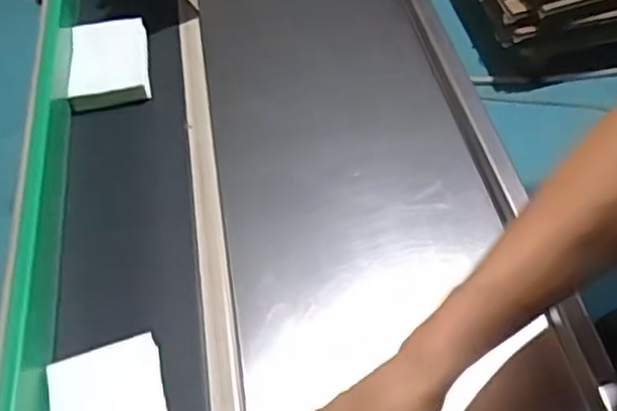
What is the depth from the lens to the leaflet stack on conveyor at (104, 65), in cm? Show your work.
Opposite edges: (109, 20), (109, 107)
Physical size across the line of sight ~ 8.3 cm
Size in the image = 107 - 20 = 87 px
Focal length ~ 680 px
Distance from the camera = focal length * physical size / size in the image = 680 * 8.3 / 87 = 64.9 cm
